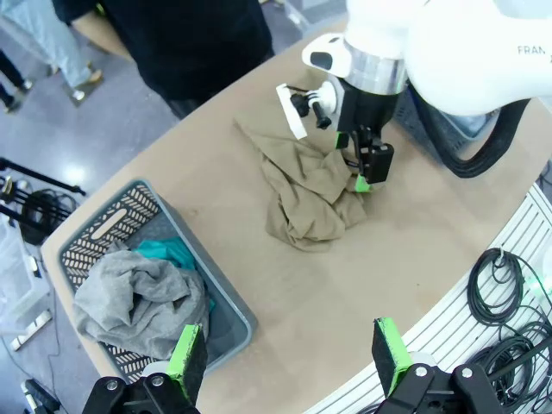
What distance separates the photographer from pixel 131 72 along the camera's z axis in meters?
1.59

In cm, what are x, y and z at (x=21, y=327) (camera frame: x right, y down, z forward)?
(-148.4, 68.2, 132.4)

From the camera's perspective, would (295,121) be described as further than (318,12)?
No

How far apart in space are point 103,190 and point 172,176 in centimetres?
15.6

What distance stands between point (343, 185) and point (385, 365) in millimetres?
426

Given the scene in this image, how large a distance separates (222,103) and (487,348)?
0.82 metres

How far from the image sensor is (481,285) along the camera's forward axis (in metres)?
0.62

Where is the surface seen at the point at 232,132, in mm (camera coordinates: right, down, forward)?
(-79, -152, 585)

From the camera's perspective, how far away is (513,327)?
0.58m

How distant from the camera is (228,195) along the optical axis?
0.56 metres

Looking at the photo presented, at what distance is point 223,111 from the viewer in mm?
598

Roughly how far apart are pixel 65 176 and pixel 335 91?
5.425 ft

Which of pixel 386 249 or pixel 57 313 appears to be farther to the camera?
pixel 57 313

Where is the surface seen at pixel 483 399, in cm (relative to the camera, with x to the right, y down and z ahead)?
(6.1, 5.4, 6.4)

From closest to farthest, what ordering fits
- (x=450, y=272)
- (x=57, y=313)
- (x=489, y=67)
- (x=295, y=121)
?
(x=489, y=67)
(x=295, y=121)
(x=450, y=272)
(x=57, y=313)

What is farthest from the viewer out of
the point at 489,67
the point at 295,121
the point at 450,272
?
the point at 450,272

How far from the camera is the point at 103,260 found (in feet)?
1.25

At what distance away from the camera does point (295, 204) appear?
1.681 feet

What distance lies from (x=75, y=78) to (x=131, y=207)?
1.57m

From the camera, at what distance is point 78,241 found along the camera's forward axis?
45.0cm

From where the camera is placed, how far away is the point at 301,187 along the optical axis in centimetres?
51.6

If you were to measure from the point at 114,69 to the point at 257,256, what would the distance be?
5.630 ft

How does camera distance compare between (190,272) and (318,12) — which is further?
(318,12)
